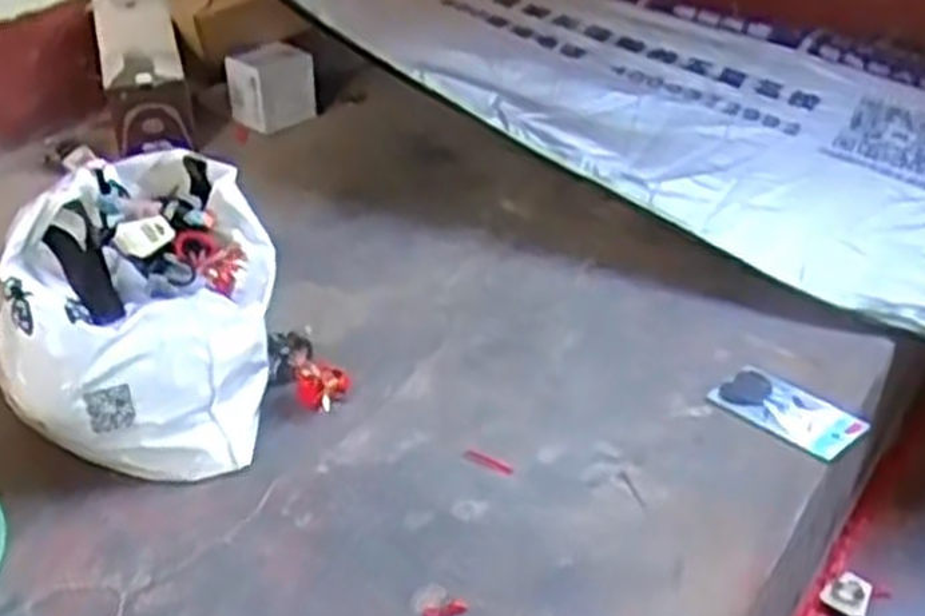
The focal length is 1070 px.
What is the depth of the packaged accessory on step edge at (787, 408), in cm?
102.3
